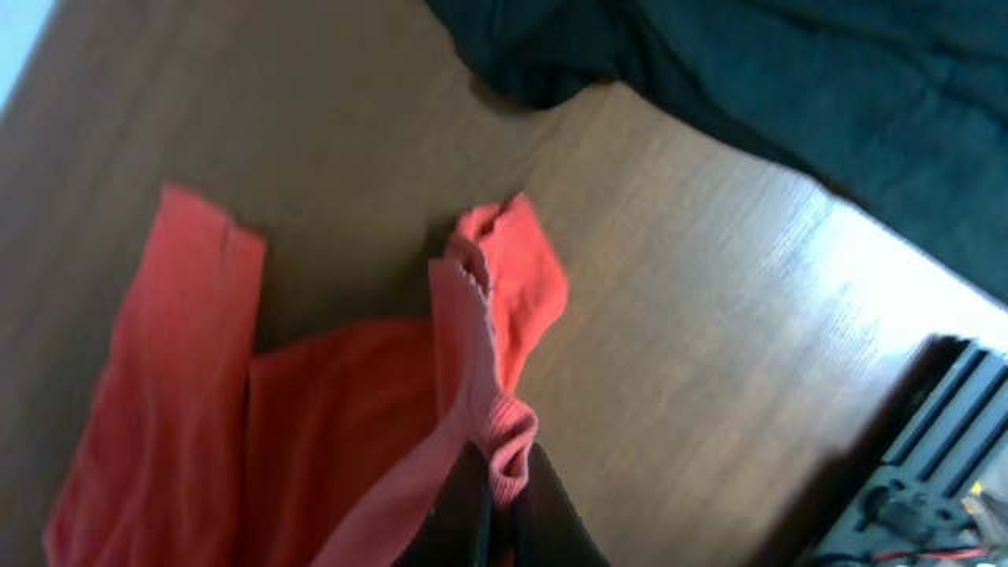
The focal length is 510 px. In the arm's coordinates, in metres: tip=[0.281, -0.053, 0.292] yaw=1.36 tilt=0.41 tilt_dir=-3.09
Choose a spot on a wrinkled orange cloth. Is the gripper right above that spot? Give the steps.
Wrinkled orange cloth: at (268, 459)
Going straight down, the gripper lands at: (545, 318)
Offset right in the image ≈ -0.221 m
Offset up in the image ≈ -0.117 m
Image right, in the arm's axes = (cos(yaw), sin(yaw)) = (cos(1.36), sin(1.36)) = (0.209, 0.978)
Image up, in the arm's axes = (-sin(yaw), cos(yaw)) = (-0.978, 0.209)
Move = offset right × image right + offset up × image up = -0.221 × (0.209, 0.978) + (-0.117) × (-0.978, 0.209) = (0.068, -0.241) m
New position = tip + move = (0.281, -0.053) + (0.068, -0.241) = (0.349, -0.294) m
Distance to move = √(0.068² + (-0.241)²) = 0.250 m
Lined up (within 0.02 m)? 0.250 ≥ 0.02, so no
